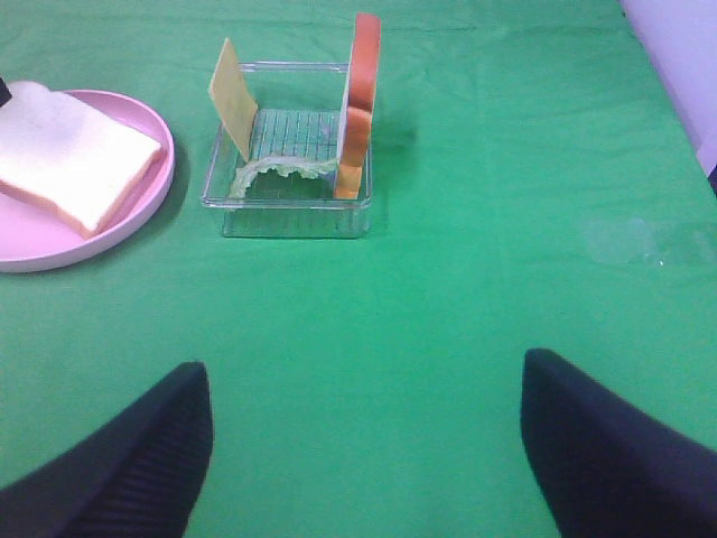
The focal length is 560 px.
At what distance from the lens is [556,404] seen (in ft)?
0.336

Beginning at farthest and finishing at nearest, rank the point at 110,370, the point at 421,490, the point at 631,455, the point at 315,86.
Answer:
the point at 315,86 → the point at 110,370 → the point at 421,490 → the point at 631,455

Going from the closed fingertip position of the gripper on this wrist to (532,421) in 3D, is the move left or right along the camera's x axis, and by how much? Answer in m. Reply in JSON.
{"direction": "right", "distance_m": 0.035}

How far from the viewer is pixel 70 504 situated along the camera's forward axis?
0.068 metres

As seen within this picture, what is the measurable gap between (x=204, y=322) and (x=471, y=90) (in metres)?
0.374

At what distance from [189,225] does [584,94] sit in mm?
426

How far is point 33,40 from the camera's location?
0.644 metres

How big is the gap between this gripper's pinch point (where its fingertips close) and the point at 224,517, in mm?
251

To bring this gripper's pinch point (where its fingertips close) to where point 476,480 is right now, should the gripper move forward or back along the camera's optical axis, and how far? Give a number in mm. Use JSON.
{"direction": "forward", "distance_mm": 219}

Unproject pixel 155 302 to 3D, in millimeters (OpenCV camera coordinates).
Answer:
(-152, 40, 419)

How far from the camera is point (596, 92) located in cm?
60.0

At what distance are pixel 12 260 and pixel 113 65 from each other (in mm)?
294

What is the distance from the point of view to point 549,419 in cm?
10.6

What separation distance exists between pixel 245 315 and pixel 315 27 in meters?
0.412

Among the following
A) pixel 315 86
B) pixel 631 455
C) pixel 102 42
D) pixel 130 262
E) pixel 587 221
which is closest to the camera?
pixel 631 455

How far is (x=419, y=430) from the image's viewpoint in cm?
35.8

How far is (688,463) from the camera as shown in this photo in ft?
0.247

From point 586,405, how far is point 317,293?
0.340 metres

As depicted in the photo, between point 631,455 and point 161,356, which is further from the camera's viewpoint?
point 161,356

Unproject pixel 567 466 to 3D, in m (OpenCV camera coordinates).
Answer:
(0.037, 0.039, 0.100)

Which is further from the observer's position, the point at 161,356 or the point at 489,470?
the point at 161,356

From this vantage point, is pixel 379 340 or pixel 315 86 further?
pixel 315 86

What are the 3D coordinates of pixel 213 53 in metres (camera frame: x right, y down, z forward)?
(-0.164, -0.220, 0.636)

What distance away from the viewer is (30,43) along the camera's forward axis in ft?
2.101

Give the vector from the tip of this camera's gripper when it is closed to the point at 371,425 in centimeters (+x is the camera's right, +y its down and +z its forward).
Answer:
(0.8, 8.3, 24.0)

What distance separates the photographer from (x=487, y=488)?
336 mm

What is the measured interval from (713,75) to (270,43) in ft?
1.516
